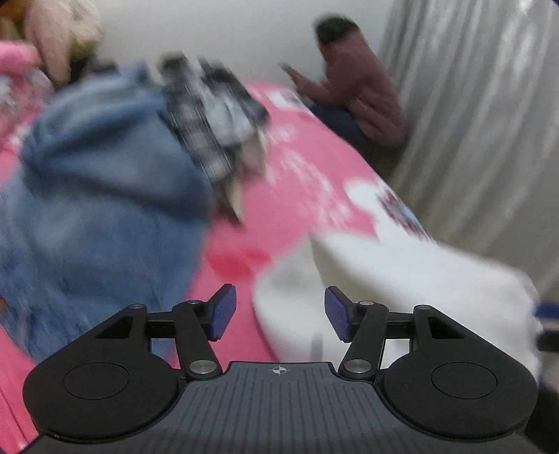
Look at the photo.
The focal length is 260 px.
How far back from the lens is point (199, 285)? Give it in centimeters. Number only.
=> 23.1
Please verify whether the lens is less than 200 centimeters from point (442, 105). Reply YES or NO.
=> YES
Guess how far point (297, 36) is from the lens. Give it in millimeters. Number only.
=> 1389
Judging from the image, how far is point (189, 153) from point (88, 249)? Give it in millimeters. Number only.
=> 137
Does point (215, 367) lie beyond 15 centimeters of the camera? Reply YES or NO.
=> NO
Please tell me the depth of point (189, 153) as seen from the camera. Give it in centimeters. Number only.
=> 24.7
